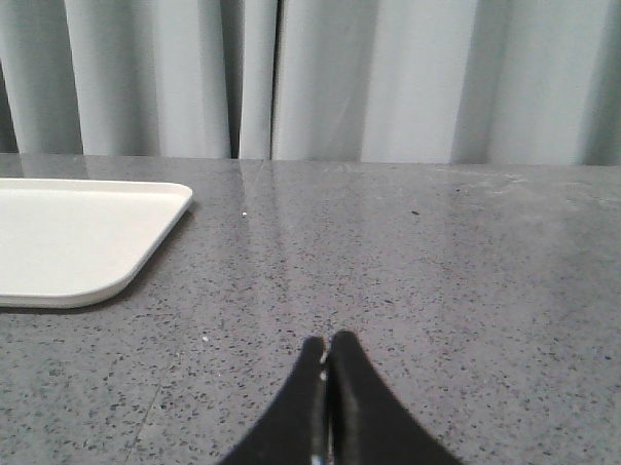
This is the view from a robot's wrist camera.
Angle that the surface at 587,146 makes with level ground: 89 degrees
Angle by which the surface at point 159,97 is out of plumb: 1 degree
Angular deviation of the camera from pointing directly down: 67 degrees
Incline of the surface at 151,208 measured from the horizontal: 0 degrees
